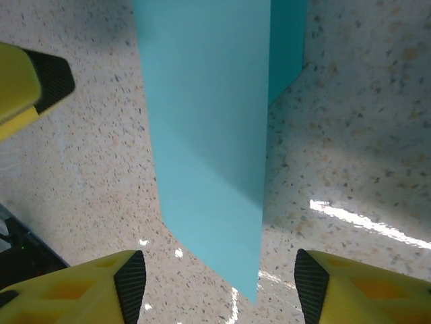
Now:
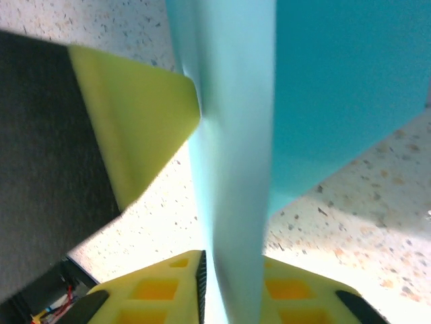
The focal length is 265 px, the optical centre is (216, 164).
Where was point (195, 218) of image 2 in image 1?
[155, 179]
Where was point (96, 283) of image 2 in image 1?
[66, 266]
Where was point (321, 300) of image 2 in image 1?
on the gripper
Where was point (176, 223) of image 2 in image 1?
[139, 187]
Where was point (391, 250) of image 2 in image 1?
[292, 185]
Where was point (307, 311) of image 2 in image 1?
on the gripper
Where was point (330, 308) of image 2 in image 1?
on the gripper
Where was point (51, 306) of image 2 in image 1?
hidden
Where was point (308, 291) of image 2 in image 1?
on the gripper
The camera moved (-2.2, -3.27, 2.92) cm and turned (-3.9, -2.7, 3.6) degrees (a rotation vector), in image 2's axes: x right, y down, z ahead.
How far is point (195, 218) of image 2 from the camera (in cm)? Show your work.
Match in image 1: (155, 179)
Lens distortion: small
Corrected for the turn = (155, 179) rotated by (3.9, 2.7, -3.6) degrees = (169, 164)
Disparity in y = 164 - 218 = -54 px
Pixels from centre = 164 - 164 = 0 px
Depth = (focal length * move down - pixels from centre * move ahead) / disparity = (265 * (-3.27) - 0 * 2.92) / (-54) = (-866.55 - 0) / (-54) = -866.55 / (-54) = 16.0 cm
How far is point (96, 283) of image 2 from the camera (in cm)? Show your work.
Match in image 1: (66, 266)
Lens distortion: small
Corrected for the turn = (66, 266) rotated by (3.9, 2.7, -3.6) degrees = (91, 252)
Disparity in y = 252 - 283 = -31 px
Pixels from centre = 252 - 164 = 88 px
Depth = (focal length * move down - pixels from centre * move ahead) / disparity = (265 * (-3.27) - 88 * 2.92) / (-31) = (-866.55 - 256.96) / (-31) = -1123.51 / (-31) = 36.2 cm
